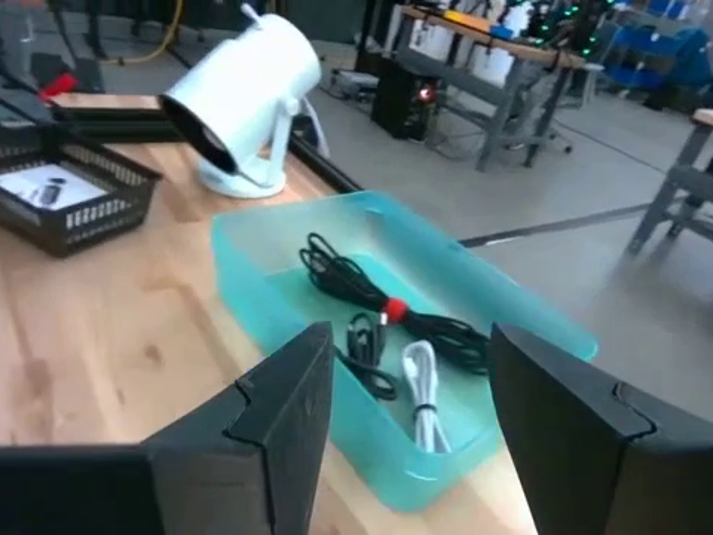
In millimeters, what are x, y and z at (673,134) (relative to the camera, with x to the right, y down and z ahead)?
(3229, -1354, 4760)

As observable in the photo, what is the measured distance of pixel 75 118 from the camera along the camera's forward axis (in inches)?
23.19

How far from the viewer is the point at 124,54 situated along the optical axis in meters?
3.534

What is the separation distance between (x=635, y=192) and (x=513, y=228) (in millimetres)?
1628

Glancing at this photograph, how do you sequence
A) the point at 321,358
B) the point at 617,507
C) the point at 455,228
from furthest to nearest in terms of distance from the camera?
the point at 455,228 > the point at 321,358 > the point at 617,507

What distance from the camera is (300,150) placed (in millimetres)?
672

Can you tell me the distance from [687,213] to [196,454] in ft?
10.588

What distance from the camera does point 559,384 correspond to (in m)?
0.076

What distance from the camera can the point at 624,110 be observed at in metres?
5.075

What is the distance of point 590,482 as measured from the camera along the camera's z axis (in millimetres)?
68

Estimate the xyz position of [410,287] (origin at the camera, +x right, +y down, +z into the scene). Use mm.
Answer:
(53, 19, 468)

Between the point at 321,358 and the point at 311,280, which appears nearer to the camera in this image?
the point at 321,358

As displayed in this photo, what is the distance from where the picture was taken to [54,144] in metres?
0.488

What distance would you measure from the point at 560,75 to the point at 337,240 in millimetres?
3404

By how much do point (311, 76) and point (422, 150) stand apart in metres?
2.912

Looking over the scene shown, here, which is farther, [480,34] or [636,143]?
[636,143]

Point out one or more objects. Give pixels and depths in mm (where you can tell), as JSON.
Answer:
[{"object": "teal bin", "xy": [395, 335], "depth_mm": 400}, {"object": "white lamp", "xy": [247, 82], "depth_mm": 484}, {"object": "silvery-white cord", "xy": [422, 394]}]

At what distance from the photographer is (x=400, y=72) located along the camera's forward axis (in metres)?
3.352
